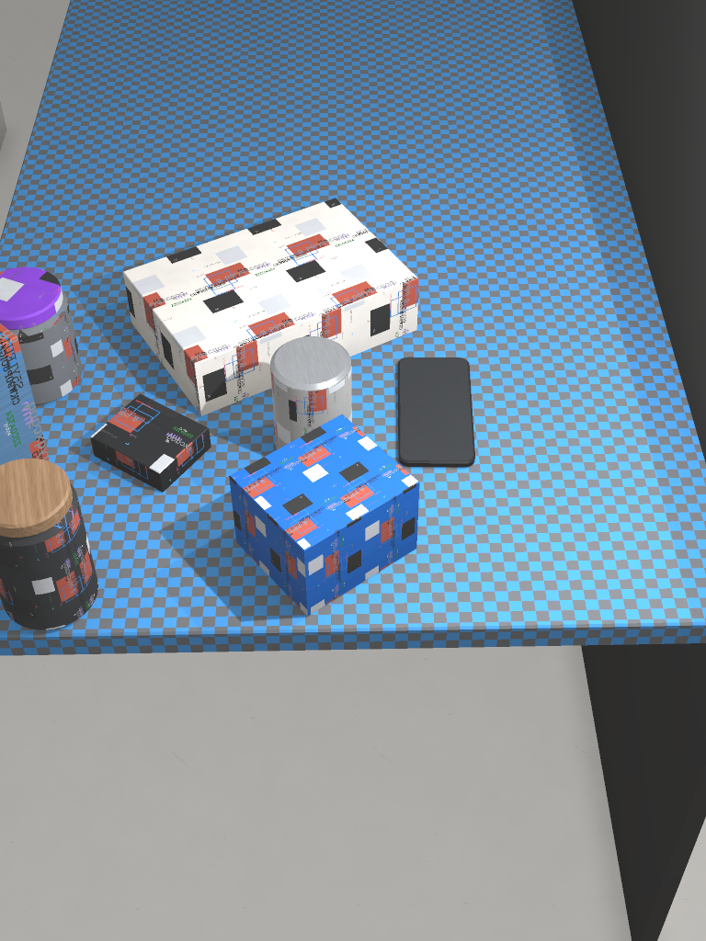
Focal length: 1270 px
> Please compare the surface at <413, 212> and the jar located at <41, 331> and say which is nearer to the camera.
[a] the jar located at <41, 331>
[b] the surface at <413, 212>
a
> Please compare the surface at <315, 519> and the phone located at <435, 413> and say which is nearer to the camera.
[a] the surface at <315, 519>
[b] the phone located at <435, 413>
a
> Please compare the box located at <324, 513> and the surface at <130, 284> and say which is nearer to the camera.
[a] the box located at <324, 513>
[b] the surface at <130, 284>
a
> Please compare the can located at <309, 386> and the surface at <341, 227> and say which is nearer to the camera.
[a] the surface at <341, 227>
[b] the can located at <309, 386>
b
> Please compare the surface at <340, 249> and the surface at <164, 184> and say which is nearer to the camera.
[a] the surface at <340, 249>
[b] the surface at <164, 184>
a
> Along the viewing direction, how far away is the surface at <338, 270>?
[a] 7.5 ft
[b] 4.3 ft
b
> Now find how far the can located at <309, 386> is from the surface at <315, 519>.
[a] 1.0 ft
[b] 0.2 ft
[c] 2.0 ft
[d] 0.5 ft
d
